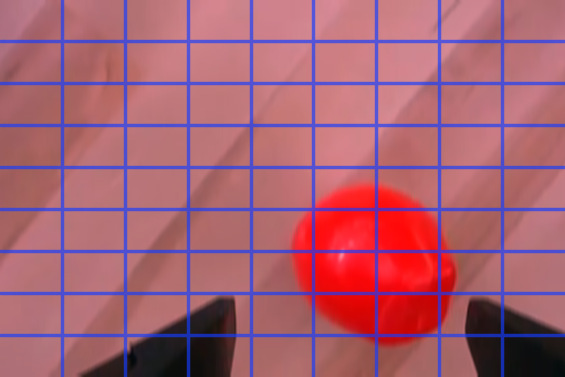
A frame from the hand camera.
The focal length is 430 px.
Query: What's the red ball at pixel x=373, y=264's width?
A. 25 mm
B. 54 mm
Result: B
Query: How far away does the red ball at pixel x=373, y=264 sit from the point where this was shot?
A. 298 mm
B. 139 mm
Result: B
